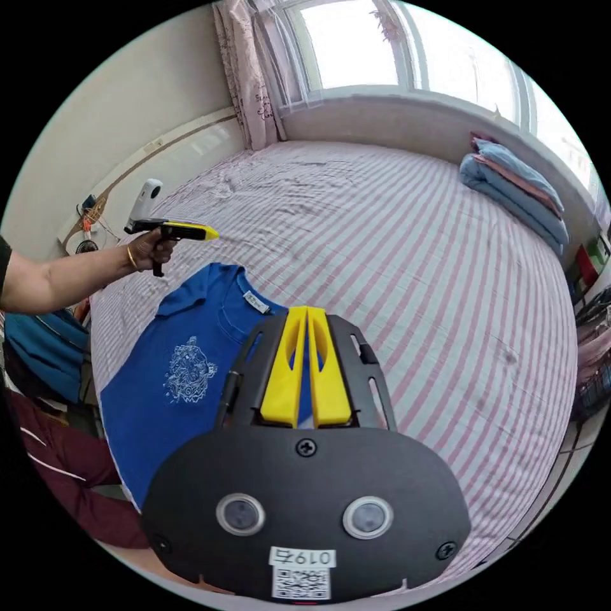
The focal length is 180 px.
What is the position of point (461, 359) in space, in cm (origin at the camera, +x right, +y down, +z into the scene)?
(30.0, 9.7, 26.0)

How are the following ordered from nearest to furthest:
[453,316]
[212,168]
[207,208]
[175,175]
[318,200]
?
[453,316]
[318,200]
[207,208]
[175,175]
[212,168]

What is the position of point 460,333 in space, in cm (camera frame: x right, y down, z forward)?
(31.5, 4.9, 28.5)

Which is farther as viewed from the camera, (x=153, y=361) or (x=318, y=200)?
(x=318, y=200)

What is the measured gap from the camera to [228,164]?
1265mm

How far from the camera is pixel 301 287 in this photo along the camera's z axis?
414mm

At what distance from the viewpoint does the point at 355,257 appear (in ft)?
1.401

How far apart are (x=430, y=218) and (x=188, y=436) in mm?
885

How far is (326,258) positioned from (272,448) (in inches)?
17.25

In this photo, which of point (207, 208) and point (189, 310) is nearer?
point (189, 310)

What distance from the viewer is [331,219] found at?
1.710 feet

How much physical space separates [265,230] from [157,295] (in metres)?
0.490

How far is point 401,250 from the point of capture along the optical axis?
0.415 meters

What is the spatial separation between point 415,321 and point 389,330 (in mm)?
61

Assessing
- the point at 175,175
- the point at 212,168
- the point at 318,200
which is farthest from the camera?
the point at 212,168

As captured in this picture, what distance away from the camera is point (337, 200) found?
1.881 ft

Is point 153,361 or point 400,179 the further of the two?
point 400,179

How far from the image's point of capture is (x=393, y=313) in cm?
33.9

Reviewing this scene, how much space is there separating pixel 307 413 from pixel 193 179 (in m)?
2.051

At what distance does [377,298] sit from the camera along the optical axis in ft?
1.189

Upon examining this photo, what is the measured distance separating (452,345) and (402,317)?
0.395ft

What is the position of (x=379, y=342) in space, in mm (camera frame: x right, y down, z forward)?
(136, 62, 318)

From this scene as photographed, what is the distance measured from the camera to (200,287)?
0.466 metres
